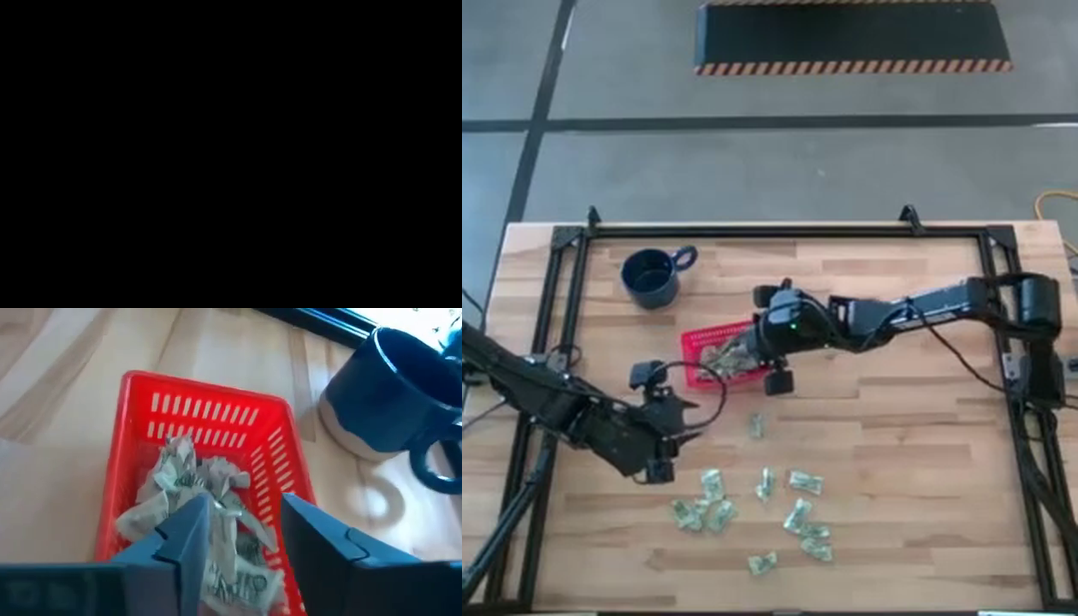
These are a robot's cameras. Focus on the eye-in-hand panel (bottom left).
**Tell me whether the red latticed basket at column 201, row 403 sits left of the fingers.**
Yes

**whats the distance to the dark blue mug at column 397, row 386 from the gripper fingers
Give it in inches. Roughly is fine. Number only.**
7

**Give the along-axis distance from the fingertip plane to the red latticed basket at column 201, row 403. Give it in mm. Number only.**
96

